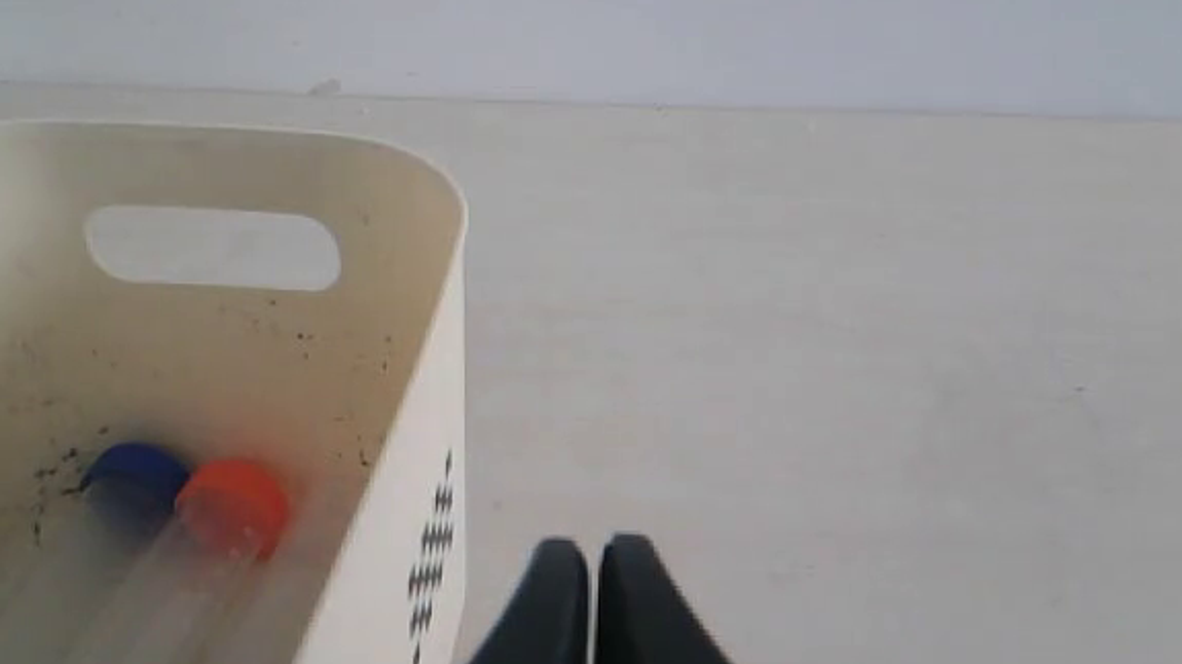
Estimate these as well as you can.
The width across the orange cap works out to 3.4cm.
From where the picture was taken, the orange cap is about 33.6cm away.
